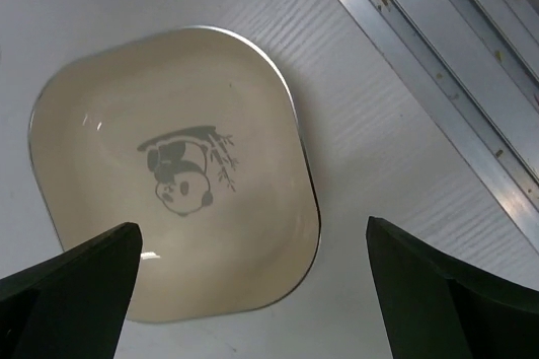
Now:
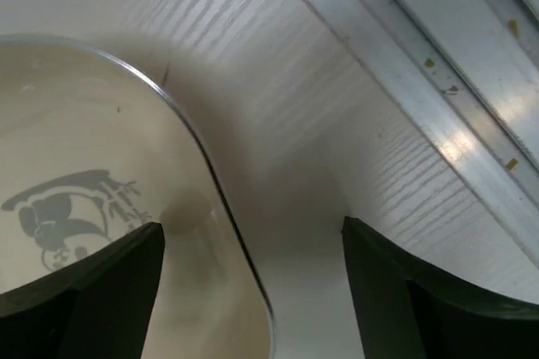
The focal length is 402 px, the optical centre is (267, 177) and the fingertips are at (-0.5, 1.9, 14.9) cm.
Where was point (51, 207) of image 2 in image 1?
[170, 150]
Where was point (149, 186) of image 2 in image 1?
[240, 139]
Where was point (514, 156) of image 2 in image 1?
[500, 147]
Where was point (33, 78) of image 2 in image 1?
[183, 57]
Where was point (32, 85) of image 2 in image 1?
[180, 62]
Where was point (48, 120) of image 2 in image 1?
[183, 88]
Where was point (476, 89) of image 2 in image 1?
[472, 95]
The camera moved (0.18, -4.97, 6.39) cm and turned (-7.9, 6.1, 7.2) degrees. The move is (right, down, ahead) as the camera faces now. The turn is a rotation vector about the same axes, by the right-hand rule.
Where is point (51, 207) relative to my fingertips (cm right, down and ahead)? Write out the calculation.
In image 1: (170, 150)
Lens distortion: small
Without the rotation = (170, 150) rotated by (7.9, -6.1, -7.2) degrees = (115, 108)
Disparity in y = 108 - 207 = -99 px
Pixels from centre = 108 - 177 = -69 px
Depth = (focal length * move down - pixels from centre * move ahead) / disparity = (402 * (-4.97) - (-69) * 6.39) / (-99) = (-1997.94 - (-440.91)) / (-99) = -1557.03 / (-99) = 15.7 cm
Right of the camera = (x - centre x) * depth / focal length = (51 - 267) * 15.7 / 402 = -8.4 cm
Down from the camera = (y - centre y) * depth / focal length = (207 - 177) * 15.7 / 402 = 1.2 cm
From the fingertips = (right, down, depth) - fingertips = (-8.4, 1.2, 15.7) - (-0.5, 1.9, 14.9) = (-7.9, -0.7, 0.8) cm
Between the fingers? no
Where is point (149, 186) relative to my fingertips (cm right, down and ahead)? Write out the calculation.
In image 1: (240, 139)
Lens distortion: small
Without the rotation = (240, 139) rotated by (7.9, -6.1, -7.2) degrees = (187, 88)
Disparity in y = 88 - 186 = -98 px
Pixels from centre = 88 - 177 = -89 px
Depth = (focal length * move down - pixels from centre * move ahead) / disparity = (402 * (-4.97) - (-89) * 6.39) / (-98) = (-1997.94 - (-568.71)) / (-98) = -1429.23 / (-98) = 14.6 cm
Right of the camera = (x - centre x) * depth / focal length = (149 - 267) * 14.6 / 402 = -4.3 cm
Down from the camera = (y - centre y) * depth / focal length = (186 - 177) * 14.6 / 402 = 0.3 cm
From the fingertips = (right, down, depth) - fingertips = (-4.3, 0.3, 14.6) - (-0.5, 1.9, 14.9) = (-3.8, -1.6, -0.3) cm
Between the fingers? maybe
